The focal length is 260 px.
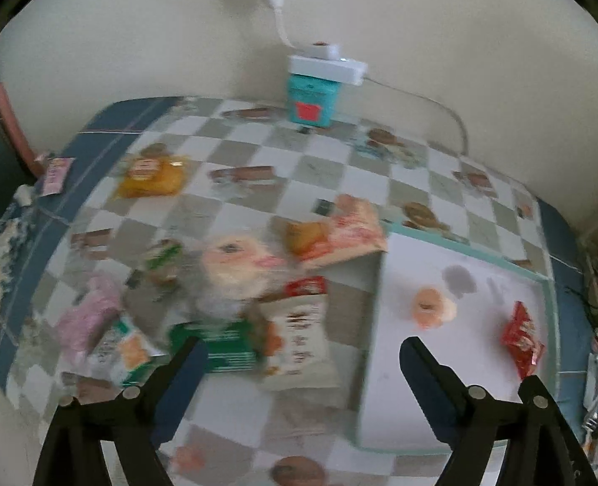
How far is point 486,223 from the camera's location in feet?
1.086

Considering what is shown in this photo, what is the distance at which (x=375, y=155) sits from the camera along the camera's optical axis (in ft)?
1.259

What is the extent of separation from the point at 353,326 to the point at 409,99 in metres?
0.399

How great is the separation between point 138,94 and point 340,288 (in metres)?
0.668

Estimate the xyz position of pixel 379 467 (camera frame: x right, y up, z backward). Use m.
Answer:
(0.077, -0.209, -0.164)

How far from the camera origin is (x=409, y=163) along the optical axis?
38.3 cm

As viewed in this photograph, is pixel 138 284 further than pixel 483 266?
No

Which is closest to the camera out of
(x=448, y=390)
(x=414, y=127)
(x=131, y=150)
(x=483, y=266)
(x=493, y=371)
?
(x=448, y=390)

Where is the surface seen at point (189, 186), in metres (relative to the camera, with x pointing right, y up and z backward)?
(-0.150, 0.080, -0.327)

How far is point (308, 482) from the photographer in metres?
0.156

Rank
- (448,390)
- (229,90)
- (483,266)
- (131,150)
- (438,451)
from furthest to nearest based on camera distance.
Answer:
(229,90) → (131,150) → (483,266) → (438,451) → (448,390)

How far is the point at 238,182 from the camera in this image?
0.333 metres

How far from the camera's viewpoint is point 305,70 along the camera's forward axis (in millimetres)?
338

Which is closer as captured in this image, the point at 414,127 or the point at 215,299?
the point at 215,299

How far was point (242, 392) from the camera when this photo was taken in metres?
0.202

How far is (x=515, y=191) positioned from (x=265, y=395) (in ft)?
1.841

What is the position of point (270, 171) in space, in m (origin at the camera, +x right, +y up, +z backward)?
(-0.040, 0.099, -0.346)

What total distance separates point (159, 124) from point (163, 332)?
402 mm

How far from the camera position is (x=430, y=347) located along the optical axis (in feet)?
0.750

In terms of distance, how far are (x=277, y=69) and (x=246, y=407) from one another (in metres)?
0.517

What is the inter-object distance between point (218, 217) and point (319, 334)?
182 millimetres

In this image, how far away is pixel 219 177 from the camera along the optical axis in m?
0.337

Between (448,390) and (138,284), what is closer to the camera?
(448,390)
